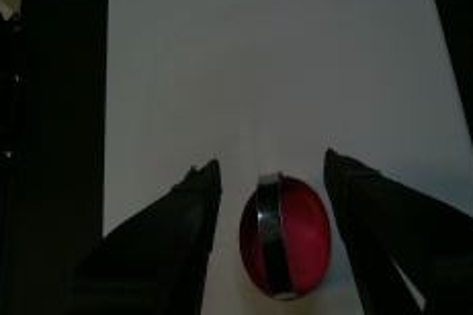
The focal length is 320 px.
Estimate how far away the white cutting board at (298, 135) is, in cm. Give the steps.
Real size ≈ 26.0 cm
Endpoints: (107, 135), (467, 135)
Size in the image = 467 - 107 = 360 px
Distance from the camera = focal length * real size / size in the image = 320 * 26.0 / 360 = 23.1 cm
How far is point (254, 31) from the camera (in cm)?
24.9
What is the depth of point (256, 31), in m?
0.25
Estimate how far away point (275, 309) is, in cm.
19.9
